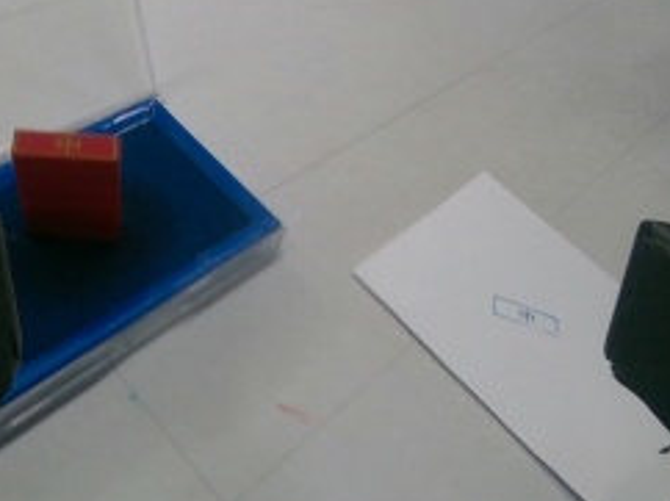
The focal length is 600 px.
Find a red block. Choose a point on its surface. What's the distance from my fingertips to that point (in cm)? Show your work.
Where the fingertips would meet: pixel (297, 267), depth ≈ 10.8 cm
Red block: pixel (67, 181), depth ≈ 19.3 cm
Ahead = object depth − fingertip depth = 19.3 − 10.8 = 8.5 cm
Right of the fingertips ≈ -7.0 cm
Down from the fingertips ≈ -3.1 cm
Distance = √(ahead² + right² + down²) = √(8.5² + (-7.0)² + (-3.1)²) = 11.4 cm
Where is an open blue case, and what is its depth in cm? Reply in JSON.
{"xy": [203, 222], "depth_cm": 23.5}
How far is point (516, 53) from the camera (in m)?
0.366
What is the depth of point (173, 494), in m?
0.194
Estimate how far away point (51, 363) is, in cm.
19.3
